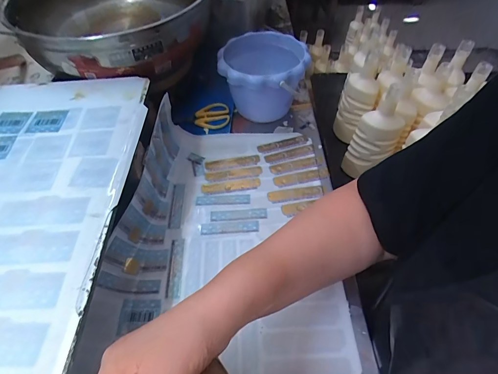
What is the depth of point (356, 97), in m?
0.77
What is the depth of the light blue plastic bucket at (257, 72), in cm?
56.0
